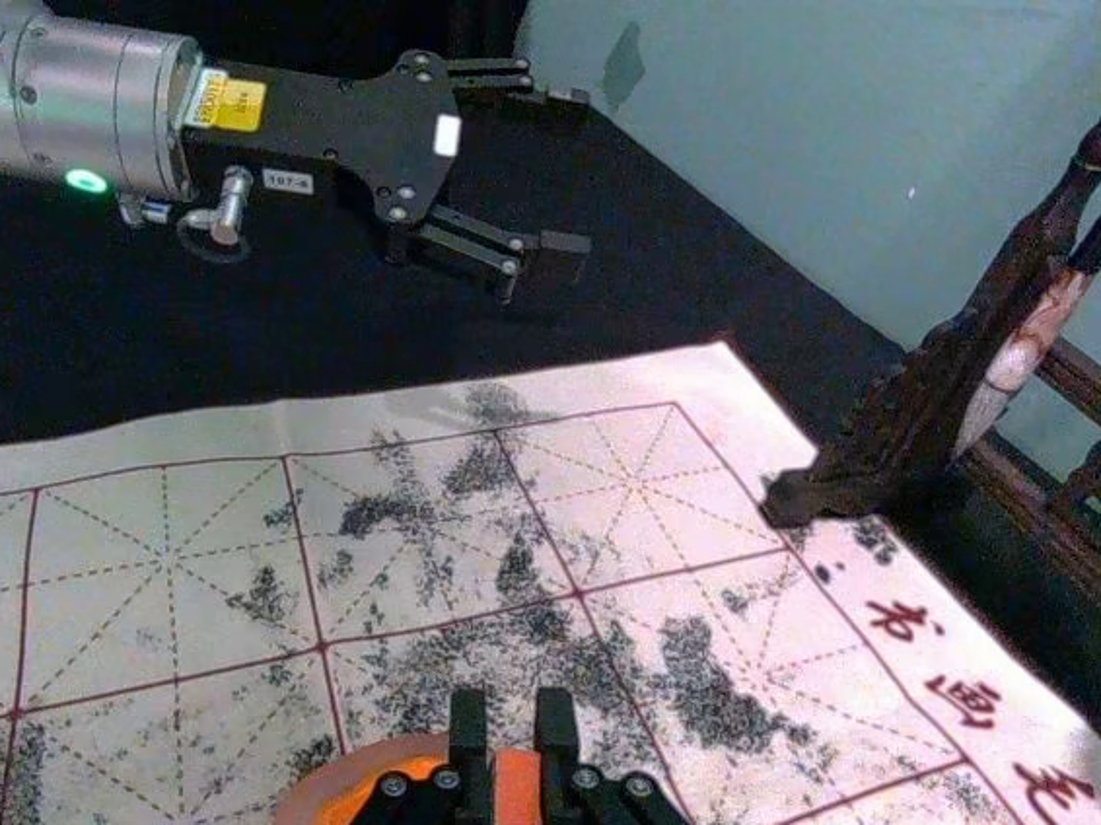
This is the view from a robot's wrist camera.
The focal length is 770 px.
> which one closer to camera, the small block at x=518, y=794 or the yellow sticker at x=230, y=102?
the small block
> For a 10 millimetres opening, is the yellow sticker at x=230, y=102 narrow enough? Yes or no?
no
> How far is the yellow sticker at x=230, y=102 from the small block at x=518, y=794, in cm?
roughly 24.7 centimetres
